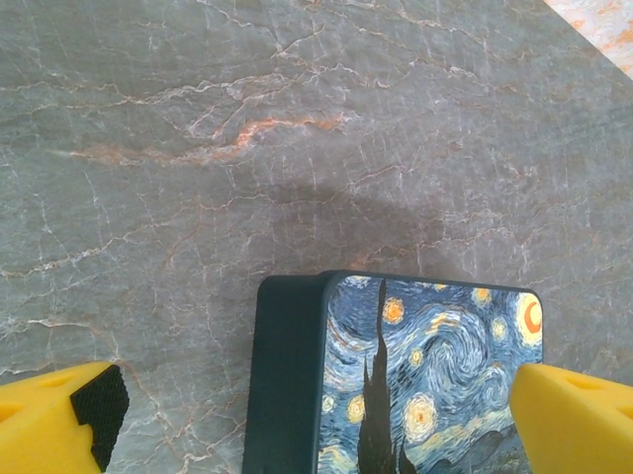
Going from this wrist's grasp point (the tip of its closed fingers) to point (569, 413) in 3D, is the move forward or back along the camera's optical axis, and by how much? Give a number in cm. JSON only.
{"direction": "back", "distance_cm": 1.9}

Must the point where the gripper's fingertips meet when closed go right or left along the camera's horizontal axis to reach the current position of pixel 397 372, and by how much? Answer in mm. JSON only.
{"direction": "right", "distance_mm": 39}

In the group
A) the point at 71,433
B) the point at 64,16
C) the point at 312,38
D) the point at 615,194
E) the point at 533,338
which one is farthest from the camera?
the point at 615,194

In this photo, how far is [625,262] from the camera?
501 mm

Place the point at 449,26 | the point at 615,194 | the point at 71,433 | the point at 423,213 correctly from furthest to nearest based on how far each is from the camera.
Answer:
the point at 615,194 → the point at 449,26 → the point at 423,213 → the point at 71,433

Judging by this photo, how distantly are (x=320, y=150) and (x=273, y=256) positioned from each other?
8.0 cm

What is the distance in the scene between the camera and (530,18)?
42.8cm

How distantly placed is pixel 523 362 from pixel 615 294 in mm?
346

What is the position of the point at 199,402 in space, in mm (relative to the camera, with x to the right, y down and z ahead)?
(-60, 88, 207)

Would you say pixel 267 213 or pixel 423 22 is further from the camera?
pixel 423 22

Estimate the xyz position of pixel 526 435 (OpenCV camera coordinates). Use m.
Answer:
(0.049, 0.046, 0.088)

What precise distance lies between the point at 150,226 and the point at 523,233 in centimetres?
34.5

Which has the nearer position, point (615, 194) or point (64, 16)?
point (64, 16)

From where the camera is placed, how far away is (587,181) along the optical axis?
1.523 feet

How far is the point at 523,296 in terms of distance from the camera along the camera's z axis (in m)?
0.243

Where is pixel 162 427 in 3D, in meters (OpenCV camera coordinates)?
(-0.076, 0.097, 0.197)

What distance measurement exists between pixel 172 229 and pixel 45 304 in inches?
2.62

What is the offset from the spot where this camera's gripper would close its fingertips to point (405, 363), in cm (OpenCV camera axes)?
(4.3, 2.6, 9.2)

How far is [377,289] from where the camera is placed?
18.0 cm

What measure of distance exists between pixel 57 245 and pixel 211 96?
0.114 metres

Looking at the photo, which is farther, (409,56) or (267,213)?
(409,56)

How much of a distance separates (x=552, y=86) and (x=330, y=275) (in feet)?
1.385

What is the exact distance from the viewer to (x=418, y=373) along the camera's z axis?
19.0 cm

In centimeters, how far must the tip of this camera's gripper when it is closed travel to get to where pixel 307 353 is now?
7.7

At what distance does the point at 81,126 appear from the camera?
0.189 metres

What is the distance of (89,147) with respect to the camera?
190 mm

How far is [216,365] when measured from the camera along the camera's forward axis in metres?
0.214
